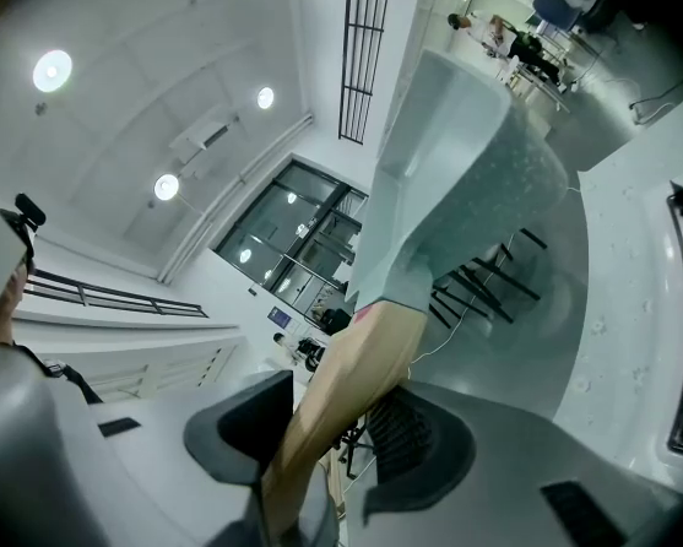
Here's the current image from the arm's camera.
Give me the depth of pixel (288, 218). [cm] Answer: Roughly 485.5 cm.
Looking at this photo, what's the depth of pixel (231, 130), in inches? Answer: 143.7 in or so.
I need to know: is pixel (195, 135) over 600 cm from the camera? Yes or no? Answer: no
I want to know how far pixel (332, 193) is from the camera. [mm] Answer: The camera is 4981 mm from pixel (332, 193).
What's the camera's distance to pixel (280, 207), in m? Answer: Pixel (280, 207) sits about 4.935 m away.
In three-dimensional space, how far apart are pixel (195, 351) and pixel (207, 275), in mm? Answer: It comes to 2419 mm.
